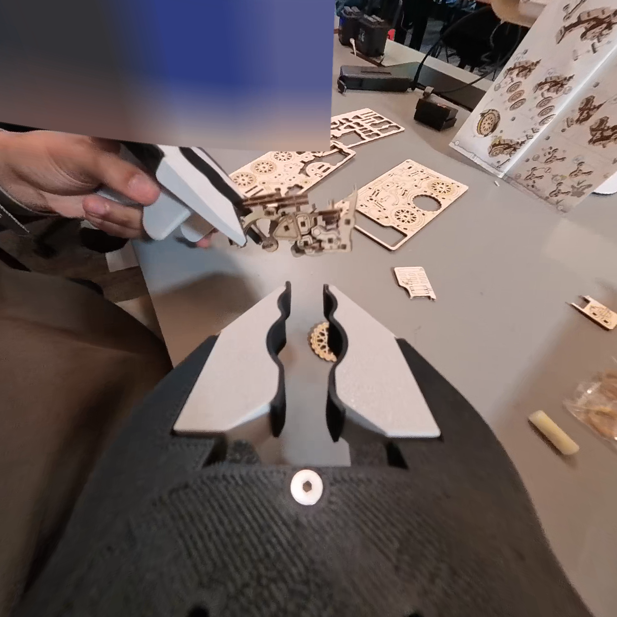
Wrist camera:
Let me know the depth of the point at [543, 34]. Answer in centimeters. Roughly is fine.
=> around 28 centimeters
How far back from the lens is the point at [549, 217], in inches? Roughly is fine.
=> around 12 inches
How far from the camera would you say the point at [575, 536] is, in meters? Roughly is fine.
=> around 0.14 meters
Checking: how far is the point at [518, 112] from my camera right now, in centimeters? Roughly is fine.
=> around 31 centimeters
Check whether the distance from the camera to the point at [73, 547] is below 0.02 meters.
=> no
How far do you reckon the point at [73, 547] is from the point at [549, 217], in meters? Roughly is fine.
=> around 0.44 meters
